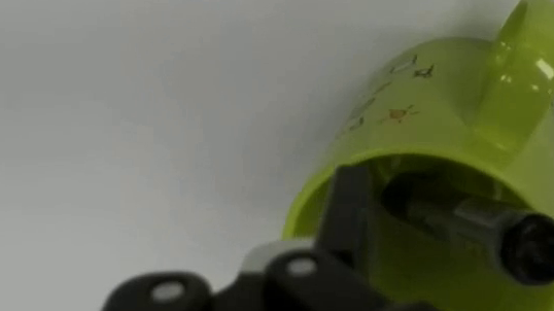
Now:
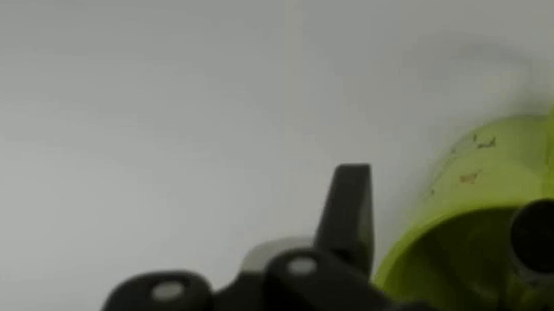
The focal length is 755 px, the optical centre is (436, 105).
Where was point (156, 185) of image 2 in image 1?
[91, 59]
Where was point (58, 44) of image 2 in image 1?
out of view
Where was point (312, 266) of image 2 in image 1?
on the gripper
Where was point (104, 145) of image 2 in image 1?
[38, 12]
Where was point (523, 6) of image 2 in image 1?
out of view
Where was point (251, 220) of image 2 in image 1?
[188, 104]
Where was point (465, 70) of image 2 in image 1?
out of view
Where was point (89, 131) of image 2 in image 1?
out of view
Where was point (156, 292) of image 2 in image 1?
on the gripper
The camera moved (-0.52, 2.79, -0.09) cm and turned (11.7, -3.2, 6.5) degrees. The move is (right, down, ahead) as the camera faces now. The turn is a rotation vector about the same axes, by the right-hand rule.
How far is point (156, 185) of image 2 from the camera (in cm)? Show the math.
Match in image 1: (91, 59)
Lens distortion: small
Without the rotation = (91, 59) rotated by (-11.7, 3.2, -6.5) degrees = (142, 250)
Shift in y = 250 - 185 = 65 px
Pixels from centre = 250 - 105 = 145 px
Depth = (focal length * move down - pixels from centre * move ahead) / shift = (755 * 2.79 - 145 * (-0.09)) / 65 = (2106.45 - (-13.05)) / 65 = 2119.5 / 65 = 32.6 cm
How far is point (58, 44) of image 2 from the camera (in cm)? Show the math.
Match in image 1: out of view, so can't triangulate
Depth by eye ≈ 32.2 cm
